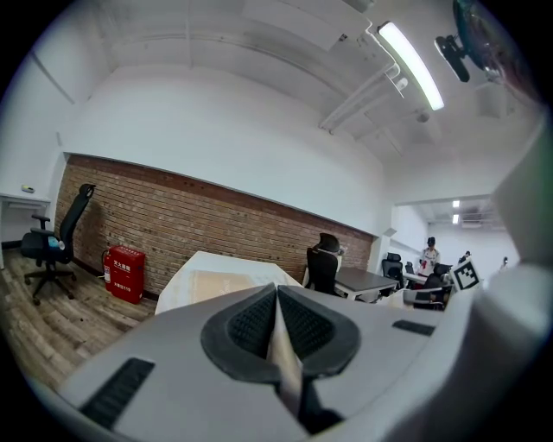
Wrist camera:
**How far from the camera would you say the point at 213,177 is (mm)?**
Approx. 1205mm.

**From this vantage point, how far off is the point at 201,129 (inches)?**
Approx. 44.8in.

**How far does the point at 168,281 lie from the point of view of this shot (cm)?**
Approx. 111.9cm.

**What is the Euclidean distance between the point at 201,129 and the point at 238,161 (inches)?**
Approx. 22.7in.

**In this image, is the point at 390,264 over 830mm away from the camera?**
Yes.

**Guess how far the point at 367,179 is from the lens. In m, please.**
Approx. 2.120m.

